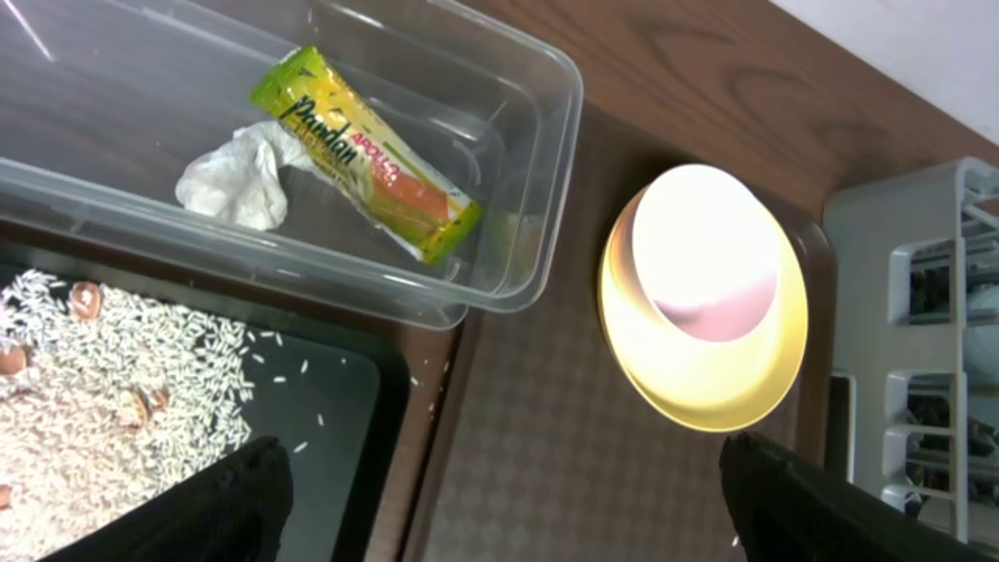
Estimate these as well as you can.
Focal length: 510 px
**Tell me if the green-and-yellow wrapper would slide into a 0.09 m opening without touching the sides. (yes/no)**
Yes.

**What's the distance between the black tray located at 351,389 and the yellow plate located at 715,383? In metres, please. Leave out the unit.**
0.258

